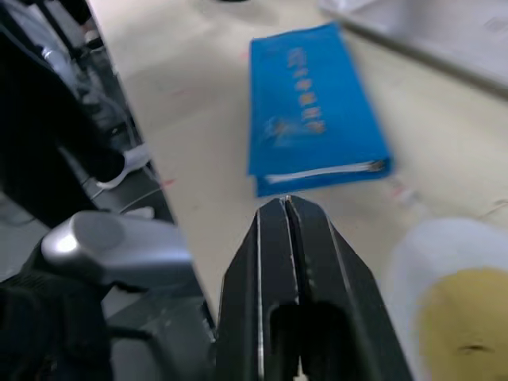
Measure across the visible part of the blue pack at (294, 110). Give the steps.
Real span ≈ 7.6 cm
Opposite edges: (252, 117), (366, 99)
Span in pixels = √((366 − 252)² + (117 − 99)²) = 115 px
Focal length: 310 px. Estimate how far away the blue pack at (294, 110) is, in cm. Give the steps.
Distance from the camera = focal length × real span ÷ span in pixels = 310 × 7.6 ÷ 115 = 20.5 cm
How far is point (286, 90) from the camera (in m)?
0.223
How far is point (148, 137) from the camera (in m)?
0.259
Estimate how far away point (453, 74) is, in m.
0.226
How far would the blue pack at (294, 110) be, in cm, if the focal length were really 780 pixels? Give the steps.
Distance from the camera = focal length × real span ÷ span in pixels = 780 × 7.6 ÷ 115 = 51.5 cm
